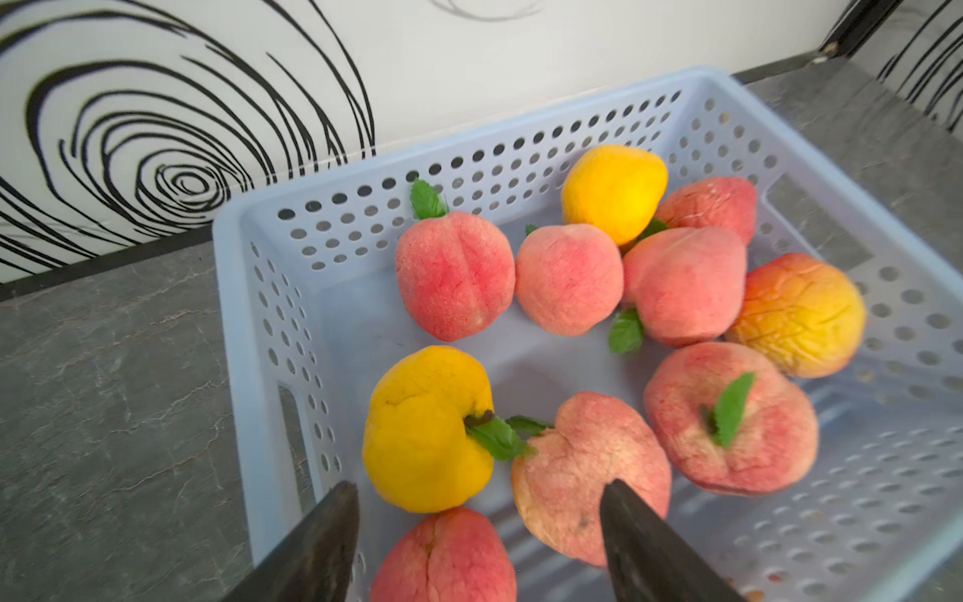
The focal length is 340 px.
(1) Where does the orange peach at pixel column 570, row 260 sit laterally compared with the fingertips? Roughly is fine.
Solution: Right by 5 cm
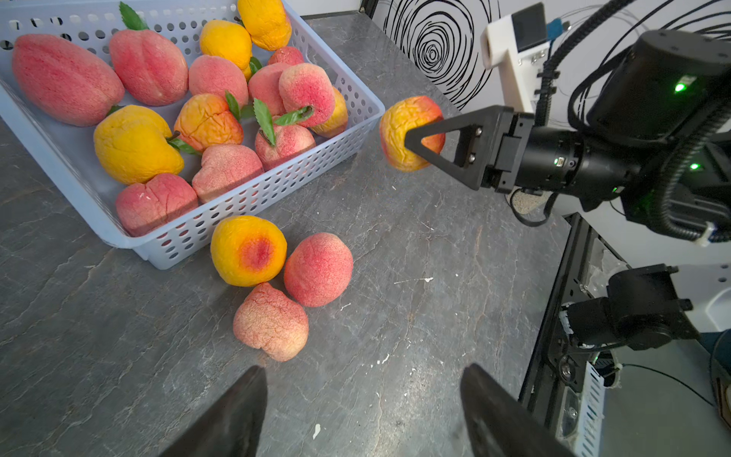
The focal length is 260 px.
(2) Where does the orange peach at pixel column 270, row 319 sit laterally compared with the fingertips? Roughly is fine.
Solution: Left by 8 cm
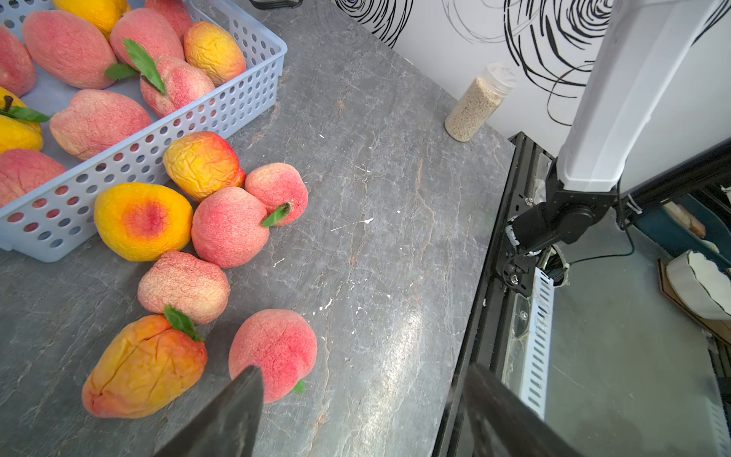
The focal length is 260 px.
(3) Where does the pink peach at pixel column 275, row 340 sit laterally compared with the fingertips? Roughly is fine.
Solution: Left by 7 cm
